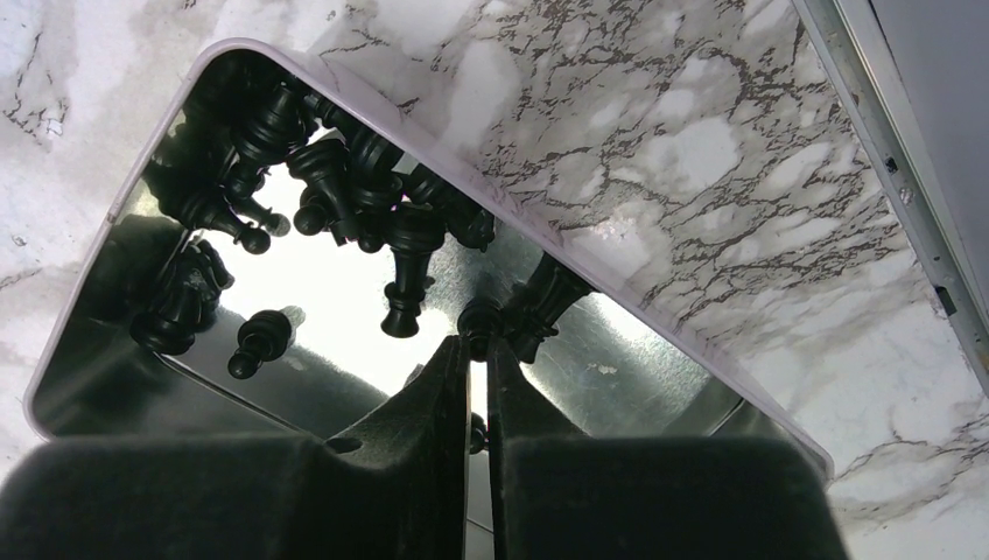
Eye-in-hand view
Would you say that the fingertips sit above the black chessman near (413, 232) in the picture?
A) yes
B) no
B) no
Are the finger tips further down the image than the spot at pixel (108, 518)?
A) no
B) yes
A) no
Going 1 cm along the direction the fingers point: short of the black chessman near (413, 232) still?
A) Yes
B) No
A) Yes
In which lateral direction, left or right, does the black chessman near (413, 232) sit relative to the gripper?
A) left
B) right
A) left
